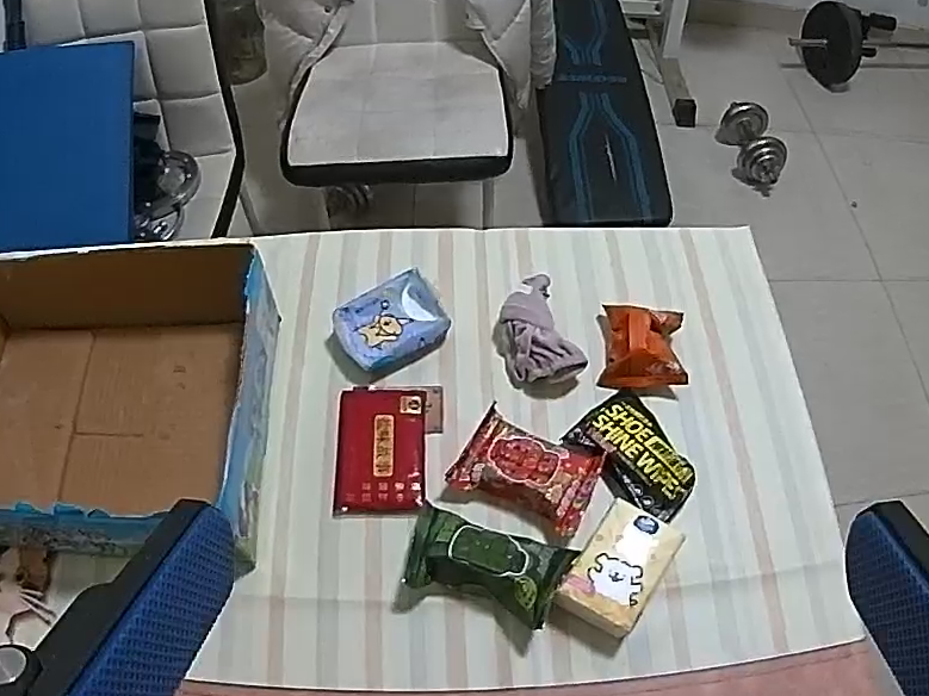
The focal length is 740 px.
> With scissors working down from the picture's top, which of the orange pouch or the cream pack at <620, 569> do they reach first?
the orange pouch
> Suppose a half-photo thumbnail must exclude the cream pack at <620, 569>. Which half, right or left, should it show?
left
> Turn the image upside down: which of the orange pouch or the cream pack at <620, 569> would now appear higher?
the cream pack
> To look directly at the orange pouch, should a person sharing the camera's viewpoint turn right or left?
right
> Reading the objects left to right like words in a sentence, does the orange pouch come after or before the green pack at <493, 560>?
after
